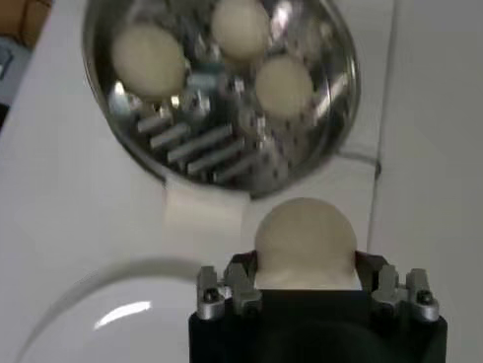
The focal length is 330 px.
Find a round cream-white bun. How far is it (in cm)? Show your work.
Position in the image: (151, 63)
Opposite edges: (112, 61), (186, 61)
Span in pixels = 186 - 112 = 74 px
Actual span: about 7.7 cm
Depth = focal length * actual span / span in pixels = 330 * 7.7 / 74 = 34.3 cm
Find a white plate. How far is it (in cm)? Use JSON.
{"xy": [124, 326], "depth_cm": 44.5}
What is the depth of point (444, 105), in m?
0.719
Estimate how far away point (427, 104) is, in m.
0.704
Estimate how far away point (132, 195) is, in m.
0.484
